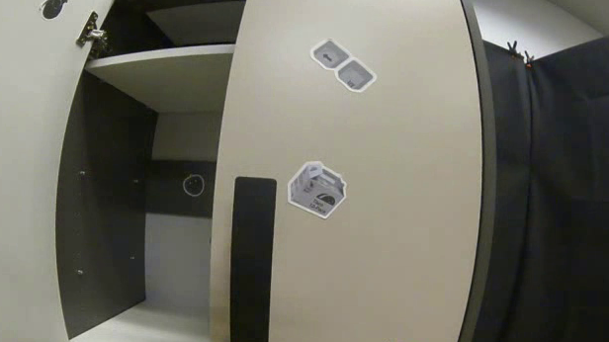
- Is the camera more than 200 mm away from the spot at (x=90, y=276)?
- Yep.
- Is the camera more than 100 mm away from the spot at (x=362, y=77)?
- Yep.
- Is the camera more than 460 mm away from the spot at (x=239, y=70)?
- Nope.
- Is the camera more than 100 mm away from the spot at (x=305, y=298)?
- Yep.
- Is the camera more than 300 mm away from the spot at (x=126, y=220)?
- Yep.
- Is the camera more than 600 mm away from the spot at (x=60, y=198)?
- Nope.
